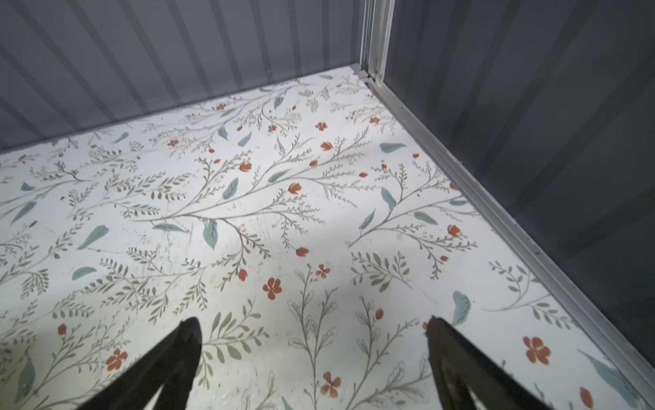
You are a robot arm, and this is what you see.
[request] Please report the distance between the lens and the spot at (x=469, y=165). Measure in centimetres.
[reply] 31.0
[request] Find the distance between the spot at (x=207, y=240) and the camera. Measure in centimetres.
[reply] 23.3
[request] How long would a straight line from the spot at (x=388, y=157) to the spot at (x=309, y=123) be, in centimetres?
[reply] 12.3
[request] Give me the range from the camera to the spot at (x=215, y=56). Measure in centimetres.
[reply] 38.1
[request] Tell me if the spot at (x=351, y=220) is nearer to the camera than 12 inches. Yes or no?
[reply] yes
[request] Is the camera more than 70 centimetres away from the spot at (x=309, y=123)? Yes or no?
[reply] no
